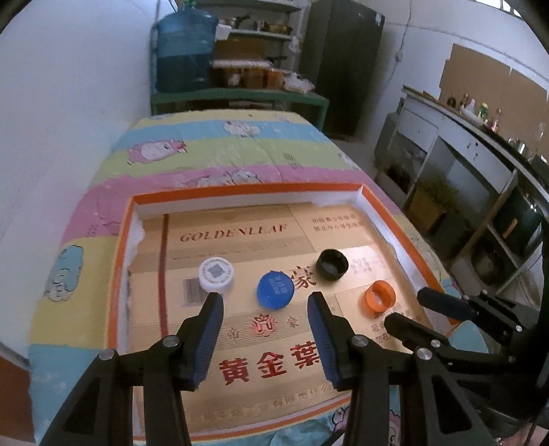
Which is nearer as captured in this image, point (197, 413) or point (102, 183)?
point (197, 413)

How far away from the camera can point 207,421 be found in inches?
3.99

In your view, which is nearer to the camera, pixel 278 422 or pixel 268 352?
pixel 278 422

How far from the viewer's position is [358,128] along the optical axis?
219.5 centimetres

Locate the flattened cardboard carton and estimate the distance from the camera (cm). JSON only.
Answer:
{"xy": [255, 239], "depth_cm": 23.0}

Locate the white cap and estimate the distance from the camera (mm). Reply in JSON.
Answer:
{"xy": [216, 275], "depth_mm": 172}

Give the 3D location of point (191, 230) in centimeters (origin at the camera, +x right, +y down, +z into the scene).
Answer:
(-8.7, 0.8, 22.6)

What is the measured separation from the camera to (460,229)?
2.964 ft

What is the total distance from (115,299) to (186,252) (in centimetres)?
8.3

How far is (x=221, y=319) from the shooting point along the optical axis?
11.2cm

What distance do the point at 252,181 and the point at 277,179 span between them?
0.04 meters

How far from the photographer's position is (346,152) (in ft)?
6.14

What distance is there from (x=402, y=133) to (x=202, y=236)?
1478mm

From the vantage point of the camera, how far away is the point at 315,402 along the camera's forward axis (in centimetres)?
12.3

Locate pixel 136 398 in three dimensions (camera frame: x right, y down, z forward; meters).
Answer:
(-0.095, 0.120, 0.097)

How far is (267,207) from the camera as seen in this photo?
271 mm

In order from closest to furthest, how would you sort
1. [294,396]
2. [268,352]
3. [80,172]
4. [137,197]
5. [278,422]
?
[278,422], [294,396], [268,352], [137,197], [80,172]

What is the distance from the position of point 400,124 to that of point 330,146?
3.652 ft

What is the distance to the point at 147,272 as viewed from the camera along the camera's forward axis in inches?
6.78
